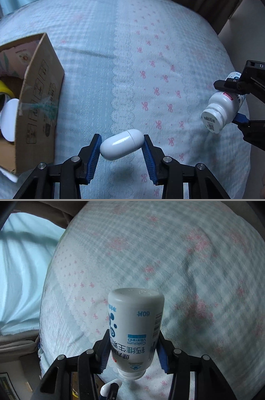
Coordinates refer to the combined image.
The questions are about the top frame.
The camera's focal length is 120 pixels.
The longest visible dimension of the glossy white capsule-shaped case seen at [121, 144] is 0.041 meters.
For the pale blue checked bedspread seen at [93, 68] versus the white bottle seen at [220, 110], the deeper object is the pale blue checked bedspread.
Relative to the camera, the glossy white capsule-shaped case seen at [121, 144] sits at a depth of 0.094 meters.
